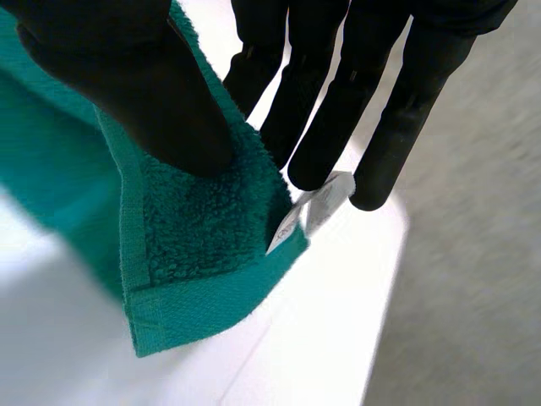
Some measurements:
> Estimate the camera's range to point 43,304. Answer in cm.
Around 19.0 cm.
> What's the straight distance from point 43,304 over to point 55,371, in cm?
Around 3.8 cm.
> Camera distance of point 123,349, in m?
Around 0.205 m.
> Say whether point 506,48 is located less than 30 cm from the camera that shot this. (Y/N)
N.
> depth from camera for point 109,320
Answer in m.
Around 0.208 m.
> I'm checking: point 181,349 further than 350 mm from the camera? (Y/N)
N.
